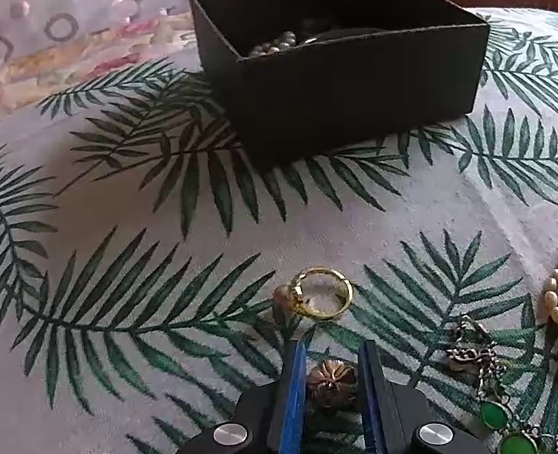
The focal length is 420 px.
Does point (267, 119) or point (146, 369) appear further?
point (267, 119)

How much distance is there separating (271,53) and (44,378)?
0.480 ft

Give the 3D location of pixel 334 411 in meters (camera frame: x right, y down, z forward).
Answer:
(0.016, 0.055, 0.116)

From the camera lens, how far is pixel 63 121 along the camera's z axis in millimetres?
250

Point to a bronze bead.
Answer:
[330,384]

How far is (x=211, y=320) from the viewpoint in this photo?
5.59 inches

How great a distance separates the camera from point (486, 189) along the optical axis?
0.17 m

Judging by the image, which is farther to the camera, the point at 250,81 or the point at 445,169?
the point at 445,169

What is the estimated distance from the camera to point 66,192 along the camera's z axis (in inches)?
7.80

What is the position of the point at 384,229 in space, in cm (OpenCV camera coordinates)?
(4.1, 0.1, 16.2)

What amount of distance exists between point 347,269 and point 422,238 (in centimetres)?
3.3

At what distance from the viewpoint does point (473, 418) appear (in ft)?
0.35

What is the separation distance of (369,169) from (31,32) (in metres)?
2.00

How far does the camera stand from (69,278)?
160 mm

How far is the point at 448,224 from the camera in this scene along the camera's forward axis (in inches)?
6.31

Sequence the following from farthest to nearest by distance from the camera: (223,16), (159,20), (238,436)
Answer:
1. (159,20)
2. (223,16)
3. (238,436)

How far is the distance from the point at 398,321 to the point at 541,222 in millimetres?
83

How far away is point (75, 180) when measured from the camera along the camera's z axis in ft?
0.67
